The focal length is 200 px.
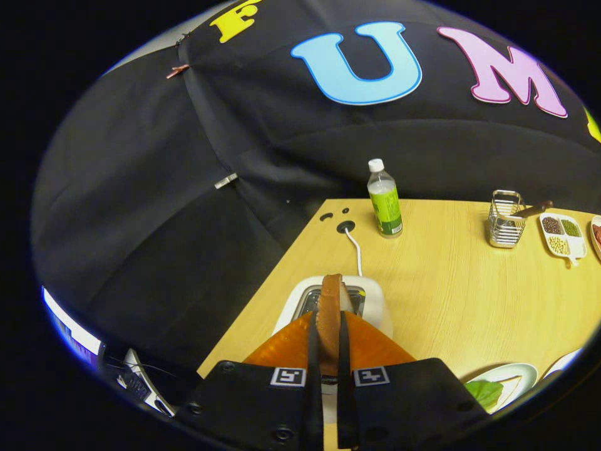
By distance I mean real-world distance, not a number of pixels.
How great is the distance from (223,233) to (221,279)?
0.21 m

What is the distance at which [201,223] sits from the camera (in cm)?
73.7

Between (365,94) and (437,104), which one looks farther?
(365,94)

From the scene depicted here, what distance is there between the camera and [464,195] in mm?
456

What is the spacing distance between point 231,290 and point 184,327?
0.29 m

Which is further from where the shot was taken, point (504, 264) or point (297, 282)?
point (297, 282)

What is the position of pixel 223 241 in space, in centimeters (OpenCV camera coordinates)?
(-31.9, 7.1, 80.0)

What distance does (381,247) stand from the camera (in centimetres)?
44.5

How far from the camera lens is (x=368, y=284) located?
0.685ft

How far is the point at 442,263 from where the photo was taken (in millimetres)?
333

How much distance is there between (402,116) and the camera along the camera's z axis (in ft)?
1.34

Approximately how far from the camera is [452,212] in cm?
42.1

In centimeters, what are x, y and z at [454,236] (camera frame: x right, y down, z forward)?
(34.1, 2.5, 36.6)

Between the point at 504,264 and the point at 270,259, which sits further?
the point at 270,259

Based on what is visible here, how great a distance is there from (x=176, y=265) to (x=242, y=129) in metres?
0.63

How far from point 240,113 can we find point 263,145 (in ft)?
0.61

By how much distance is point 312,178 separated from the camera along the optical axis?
737 mm
